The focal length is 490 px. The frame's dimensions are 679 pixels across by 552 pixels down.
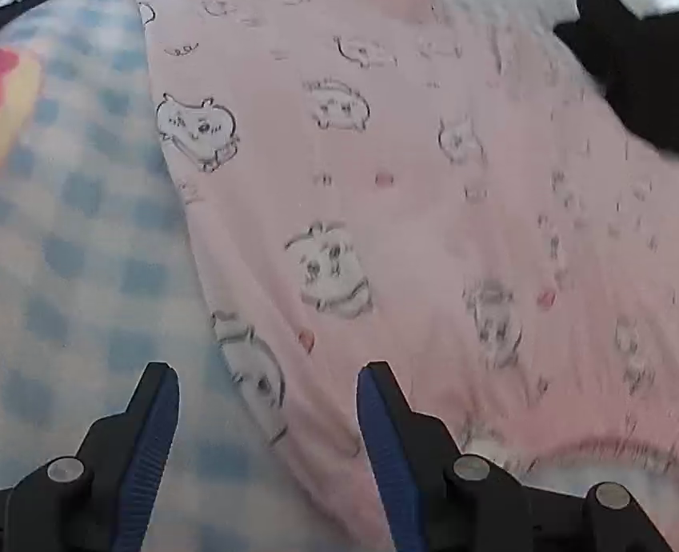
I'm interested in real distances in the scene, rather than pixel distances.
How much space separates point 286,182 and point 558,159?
215mm

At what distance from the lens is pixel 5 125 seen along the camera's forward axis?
0.153 metres

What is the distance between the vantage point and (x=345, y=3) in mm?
344

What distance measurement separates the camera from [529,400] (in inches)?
7.59

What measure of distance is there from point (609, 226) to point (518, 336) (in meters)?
0.148

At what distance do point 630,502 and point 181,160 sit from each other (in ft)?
0.613

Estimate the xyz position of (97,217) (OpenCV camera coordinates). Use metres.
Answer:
(-0.085, -0.020, 0.159)

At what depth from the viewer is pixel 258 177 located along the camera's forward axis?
0.654 feet

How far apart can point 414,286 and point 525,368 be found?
0.062 meters

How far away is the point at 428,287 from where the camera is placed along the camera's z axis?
0.202 metres

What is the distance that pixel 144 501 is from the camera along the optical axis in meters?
0.080

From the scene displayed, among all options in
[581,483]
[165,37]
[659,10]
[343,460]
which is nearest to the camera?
[343,460]

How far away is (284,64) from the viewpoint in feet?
0.834

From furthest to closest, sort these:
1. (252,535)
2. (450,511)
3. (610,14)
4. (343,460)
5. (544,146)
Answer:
(610,14), (544,146), (343,460), (252,535), (450,511)

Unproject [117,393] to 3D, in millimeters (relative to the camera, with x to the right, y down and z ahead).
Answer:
(-64, 36, 133)

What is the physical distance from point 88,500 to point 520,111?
357mm

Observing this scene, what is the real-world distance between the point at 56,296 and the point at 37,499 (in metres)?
0.088

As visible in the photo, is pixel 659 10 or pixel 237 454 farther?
pixel 659 10

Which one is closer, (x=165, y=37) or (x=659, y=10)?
(x=165, y=37)

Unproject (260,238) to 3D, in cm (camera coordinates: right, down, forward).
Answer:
(-3.0, -1.4, 18.3)

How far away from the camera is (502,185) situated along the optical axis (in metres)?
0.266

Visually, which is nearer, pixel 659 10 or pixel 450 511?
pixel 450 511

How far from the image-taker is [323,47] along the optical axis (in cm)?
28.3
